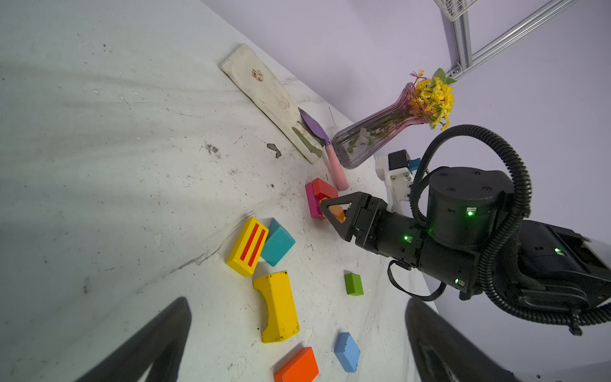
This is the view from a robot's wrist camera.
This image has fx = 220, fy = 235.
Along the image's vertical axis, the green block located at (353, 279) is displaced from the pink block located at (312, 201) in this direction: down.
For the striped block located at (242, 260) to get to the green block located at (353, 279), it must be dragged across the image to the right.
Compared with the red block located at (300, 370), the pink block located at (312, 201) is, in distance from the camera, farther.
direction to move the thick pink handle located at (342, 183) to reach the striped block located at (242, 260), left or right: left
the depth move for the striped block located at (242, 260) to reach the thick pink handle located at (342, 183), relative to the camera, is farther
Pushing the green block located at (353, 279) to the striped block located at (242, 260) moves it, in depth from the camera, closer
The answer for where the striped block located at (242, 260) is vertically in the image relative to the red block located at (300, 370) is up.
